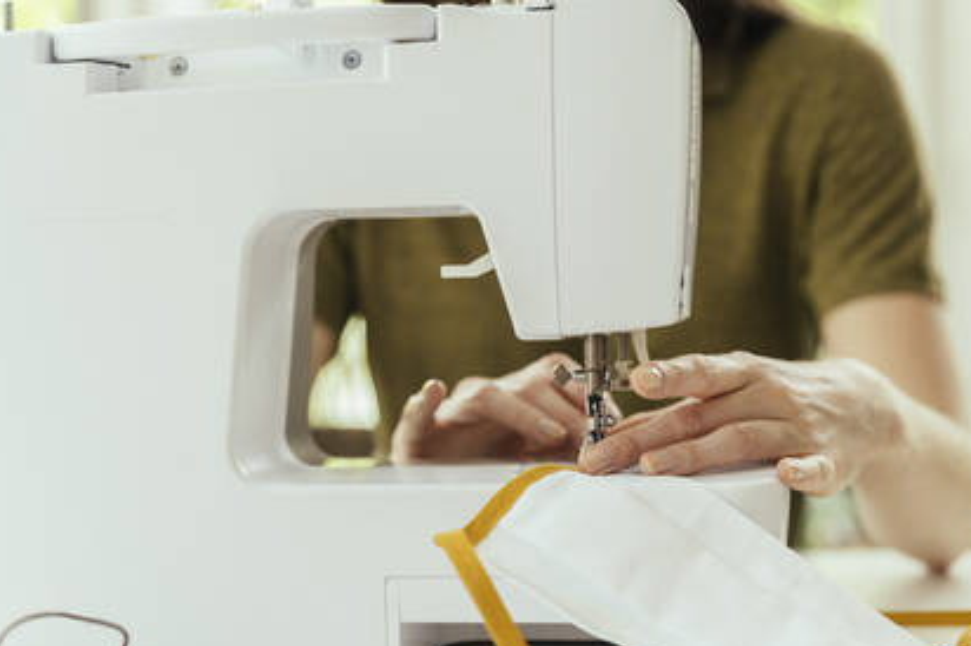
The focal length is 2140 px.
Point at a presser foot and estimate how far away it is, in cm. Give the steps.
Position in the image: (602, 378)
Opposite edges: (585, 444), (613, 333)
Apparent size = sqrt((613 - 585)**2 + (444 - 333)**2) = 114 px
Real size ~ 4.7 cm
Depth = focal length * real size / apparent size = 2140 * 4.7 / 114 = 88.2 cm
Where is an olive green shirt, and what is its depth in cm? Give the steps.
Position in the image: (755, 236)
Opposite edges: (316, 317), (915, 152)
Apparent size = sqrt((915 - 316)**2 + (317 - 152)**2) = 621 px
Real size ~ 36.2 cm
Depth = focal length * real size / apparent size = 2140 * 36.2 / 621 = 124.7 cm
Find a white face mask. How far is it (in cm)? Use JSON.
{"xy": [710, 600], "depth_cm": 81.0}
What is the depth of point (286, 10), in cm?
86.6
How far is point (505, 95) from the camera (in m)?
0.854
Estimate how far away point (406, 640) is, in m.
0.865
